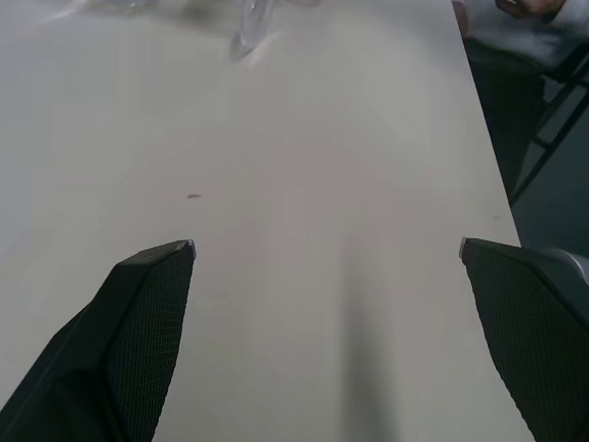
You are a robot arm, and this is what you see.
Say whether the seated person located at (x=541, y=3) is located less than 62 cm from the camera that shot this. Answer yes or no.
No
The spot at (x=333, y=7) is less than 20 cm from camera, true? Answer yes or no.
No
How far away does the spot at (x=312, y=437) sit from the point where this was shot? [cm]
12.9 cm
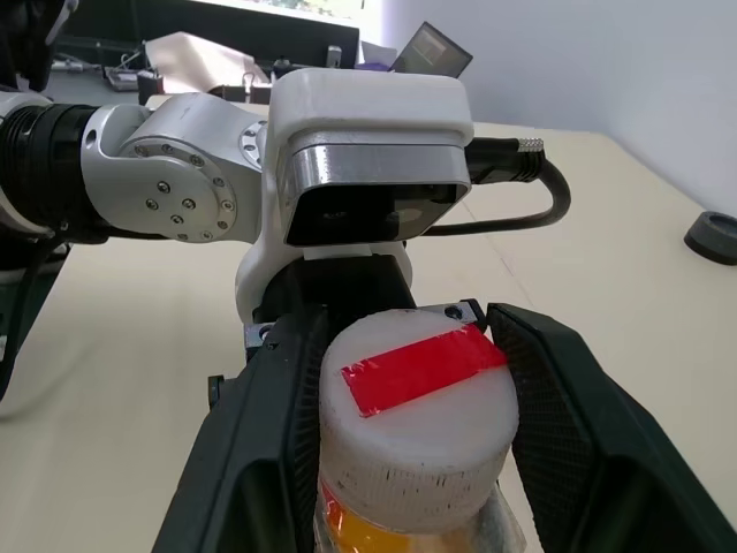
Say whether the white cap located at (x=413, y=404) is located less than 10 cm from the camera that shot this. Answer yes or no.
Yes
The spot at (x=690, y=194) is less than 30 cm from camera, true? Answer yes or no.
No
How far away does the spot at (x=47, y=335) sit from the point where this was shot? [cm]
29.5 cm
